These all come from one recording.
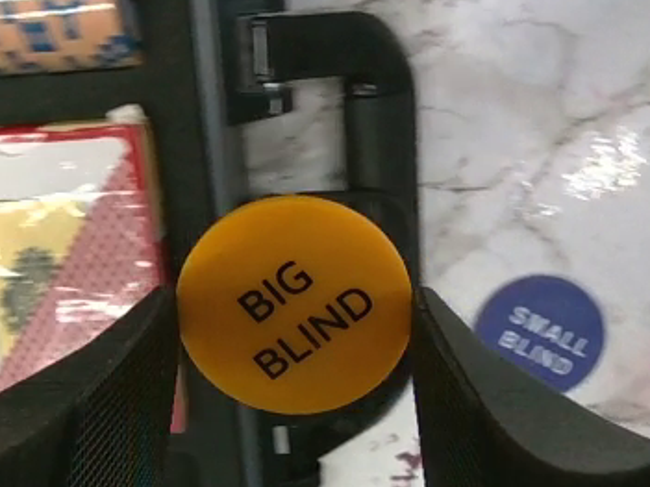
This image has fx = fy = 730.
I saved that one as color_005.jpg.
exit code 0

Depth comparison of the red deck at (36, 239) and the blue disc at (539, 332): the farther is the blue disc.
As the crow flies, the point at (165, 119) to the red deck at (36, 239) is 5 cm.
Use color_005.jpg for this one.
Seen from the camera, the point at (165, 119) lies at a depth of 19 cm.
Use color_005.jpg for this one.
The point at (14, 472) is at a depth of 7 cm.
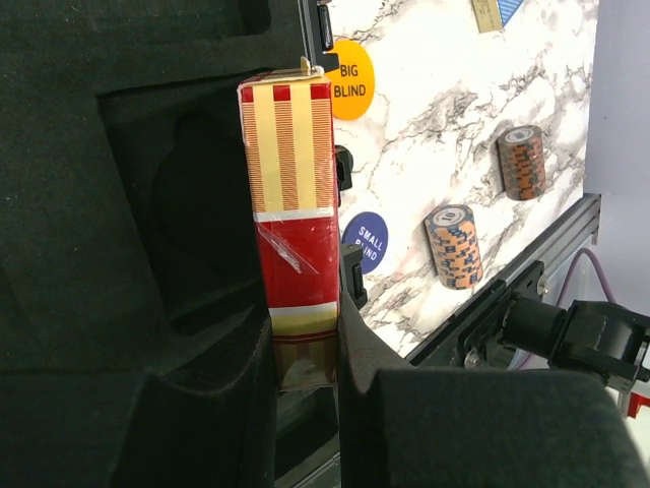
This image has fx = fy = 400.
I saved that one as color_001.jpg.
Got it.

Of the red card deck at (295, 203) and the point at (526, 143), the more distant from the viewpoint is the point at (526, 143).
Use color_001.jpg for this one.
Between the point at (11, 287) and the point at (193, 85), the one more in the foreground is the point at (11, 287).
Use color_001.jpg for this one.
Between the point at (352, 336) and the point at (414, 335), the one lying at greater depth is the point at (414, 335).
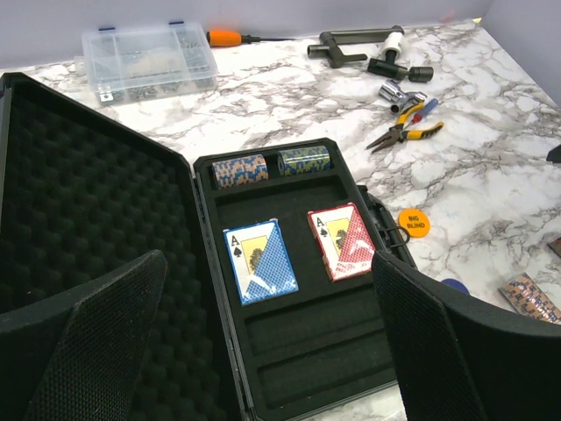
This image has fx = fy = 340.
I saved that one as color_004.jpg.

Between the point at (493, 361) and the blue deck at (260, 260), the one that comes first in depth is the point at (493, 361).
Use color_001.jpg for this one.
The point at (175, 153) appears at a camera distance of 15 cm.
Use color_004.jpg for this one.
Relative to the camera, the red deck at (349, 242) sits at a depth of 42 cm.
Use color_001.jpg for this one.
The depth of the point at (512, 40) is 38 cm.
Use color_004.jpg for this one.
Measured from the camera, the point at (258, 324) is 39 cm away.
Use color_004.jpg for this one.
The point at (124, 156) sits 39 cm from the camera.
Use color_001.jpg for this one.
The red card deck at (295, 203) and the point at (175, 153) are 8 cm apart.
